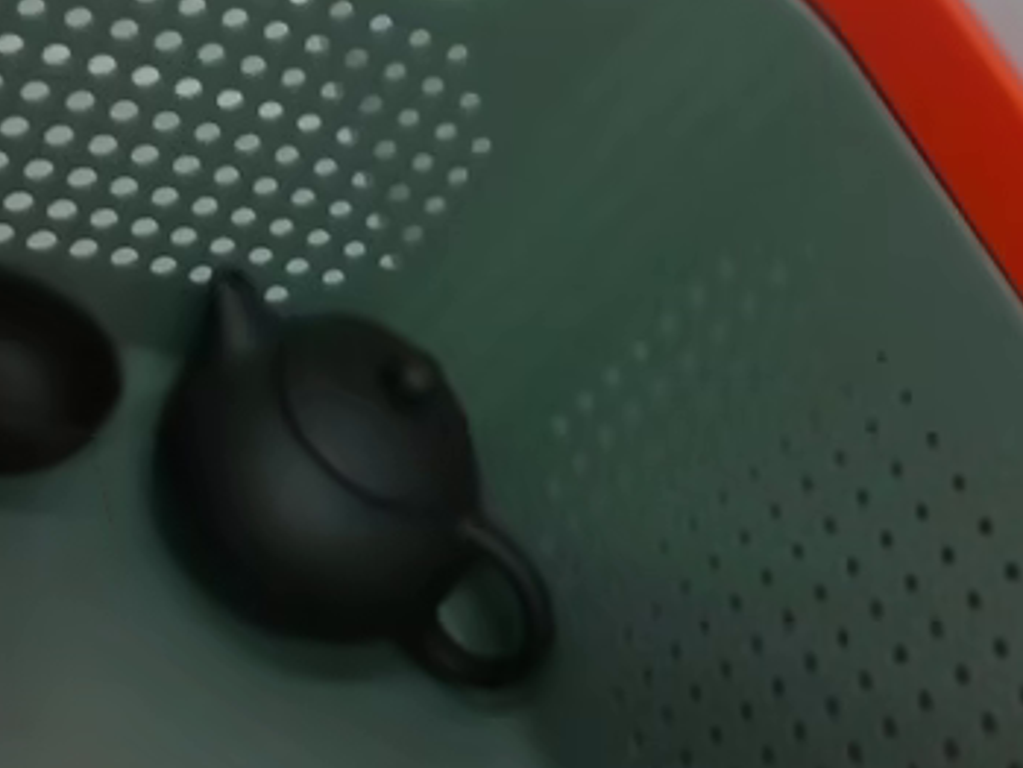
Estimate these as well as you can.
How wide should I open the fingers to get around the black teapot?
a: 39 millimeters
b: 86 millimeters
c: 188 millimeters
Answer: b
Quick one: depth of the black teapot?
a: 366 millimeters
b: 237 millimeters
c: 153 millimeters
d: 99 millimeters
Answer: a
